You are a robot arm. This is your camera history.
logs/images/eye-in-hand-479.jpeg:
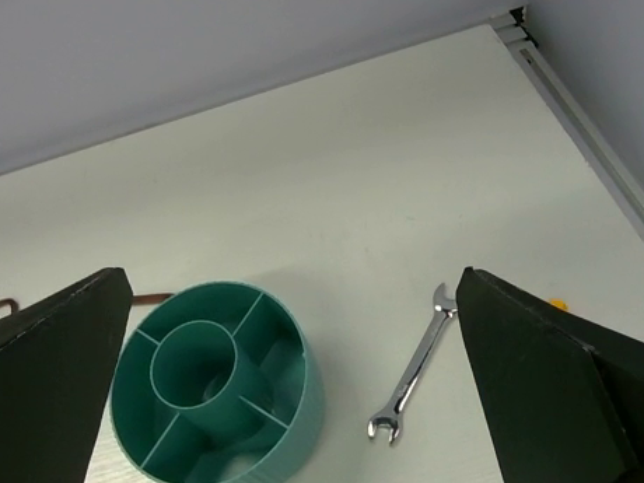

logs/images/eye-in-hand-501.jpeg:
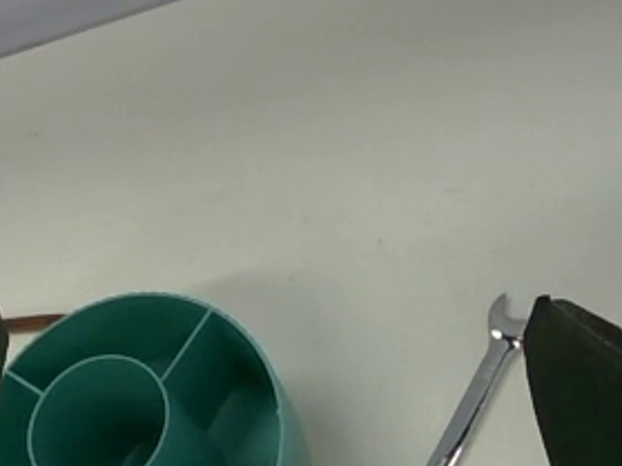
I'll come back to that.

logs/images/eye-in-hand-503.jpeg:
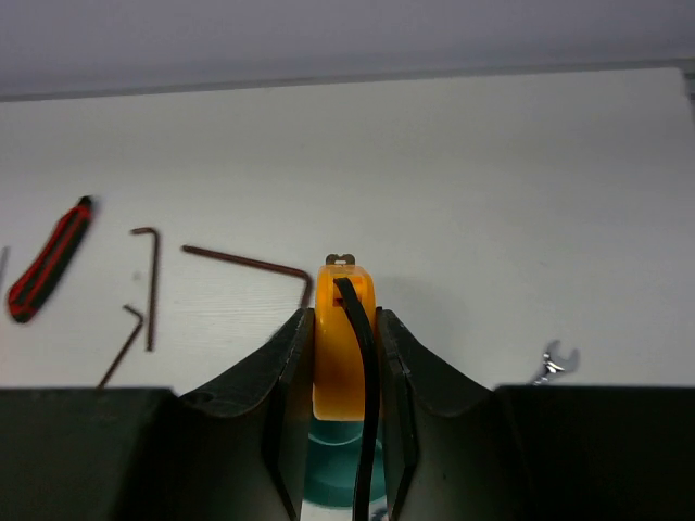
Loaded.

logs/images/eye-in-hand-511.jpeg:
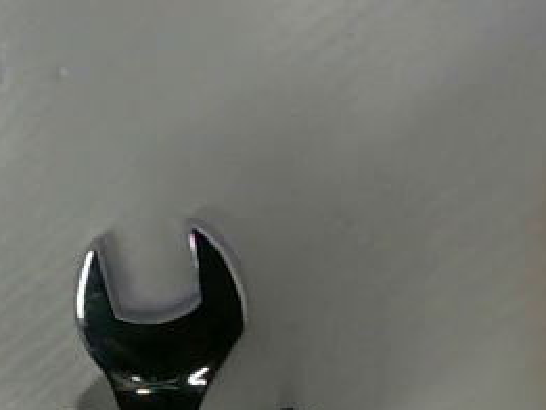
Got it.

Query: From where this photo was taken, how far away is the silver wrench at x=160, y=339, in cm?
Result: Approx. 13.9 centimetres
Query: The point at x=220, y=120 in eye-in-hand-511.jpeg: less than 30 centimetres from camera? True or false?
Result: True
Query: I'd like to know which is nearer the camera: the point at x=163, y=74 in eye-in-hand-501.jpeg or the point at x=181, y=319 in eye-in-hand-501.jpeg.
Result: The point at x=181, y=319 in eye-in-hand-501.jpeg
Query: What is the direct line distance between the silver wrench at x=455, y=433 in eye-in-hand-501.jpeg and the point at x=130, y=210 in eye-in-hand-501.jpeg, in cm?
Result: Approx. 25.0 centimetres
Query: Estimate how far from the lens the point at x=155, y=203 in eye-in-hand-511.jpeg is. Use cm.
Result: Approx. 13.6 centimetres
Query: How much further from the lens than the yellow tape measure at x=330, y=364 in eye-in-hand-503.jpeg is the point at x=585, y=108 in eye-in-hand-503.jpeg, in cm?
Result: Approx. 34.7 centimetres
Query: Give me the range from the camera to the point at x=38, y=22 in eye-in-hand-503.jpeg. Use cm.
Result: Approx. 49.4 centimetres
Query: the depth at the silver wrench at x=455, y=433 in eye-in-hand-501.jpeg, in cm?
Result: Approx. 44.9 centimetres
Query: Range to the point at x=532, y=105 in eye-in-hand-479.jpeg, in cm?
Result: Approx. 58.3 centimetres
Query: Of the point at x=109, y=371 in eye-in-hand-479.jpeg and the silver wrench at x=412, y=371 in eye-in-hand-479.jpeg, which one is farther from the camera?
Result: The silver wrench at x=412, y=371 in eye-in-hand-479.jpeg
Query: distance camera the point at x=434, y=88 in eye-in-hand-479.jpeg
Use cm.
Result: Approx. 62.3 centimetres
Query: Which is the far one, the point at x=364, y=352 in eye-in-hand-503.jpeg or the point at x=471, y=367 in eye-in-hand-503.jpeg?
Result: The point at x=471, y=367 in eye-in-hand-503.jpeg
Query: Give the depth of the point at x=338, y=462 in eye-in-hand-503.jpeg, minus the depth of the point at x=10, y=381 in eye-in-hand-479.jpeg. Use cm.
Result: 26.7 centimetres
